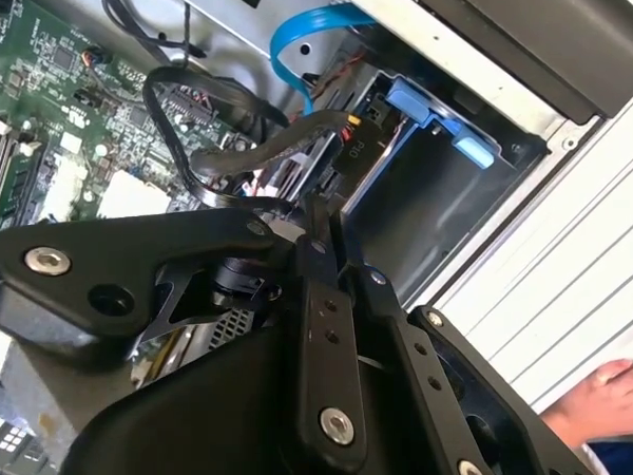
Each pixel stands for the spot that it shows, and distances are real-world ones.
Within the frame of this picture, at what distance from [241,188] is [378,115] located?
0.132m

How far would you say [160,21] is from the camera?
0.916ft

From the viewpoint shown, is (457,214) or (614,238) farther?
(614,238)

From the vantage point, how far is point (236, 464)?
0.198 ft

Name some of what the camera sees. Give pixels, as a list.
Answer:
- blue rail (436, 115)
- flat blue cable (279, 40)

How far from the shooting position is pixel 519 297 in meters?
0.368

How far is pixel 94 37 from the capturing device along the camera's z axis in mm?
281

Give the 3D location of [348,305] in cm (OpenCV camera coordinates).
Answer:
(0.8, 1.6, 9.9)

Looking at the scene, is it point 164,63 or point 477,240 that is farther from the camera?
point 164,63

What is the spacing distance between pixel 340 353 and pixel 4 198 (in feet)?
1.053

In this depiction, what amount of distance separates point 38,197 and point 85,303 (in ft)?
1.031

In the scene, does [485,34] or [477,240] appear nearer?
[485,34]

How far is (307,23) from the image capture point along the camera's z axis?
0.469 ft

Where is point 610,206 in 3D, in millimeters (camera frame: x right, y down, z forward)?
(229, -24, 328)

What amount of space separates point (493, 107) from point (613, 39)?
1.62 inches

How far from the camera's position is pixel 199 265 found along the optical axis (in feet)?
0.317

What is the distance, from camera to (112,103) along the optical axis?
29.1 centimetres

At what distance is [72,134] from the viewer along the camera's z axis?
30.0cm
